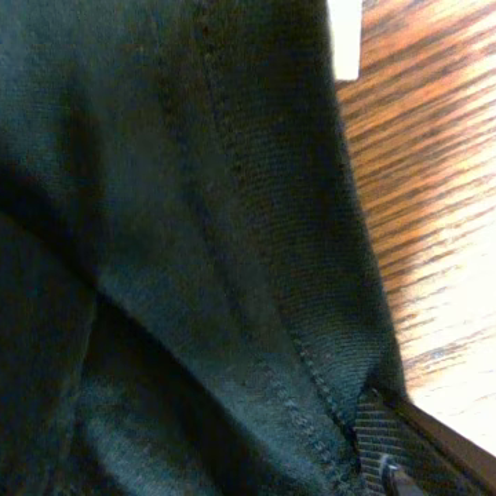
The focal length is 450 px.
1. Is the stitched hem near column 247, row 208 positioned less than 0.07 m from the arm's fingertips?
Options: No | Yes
Yes
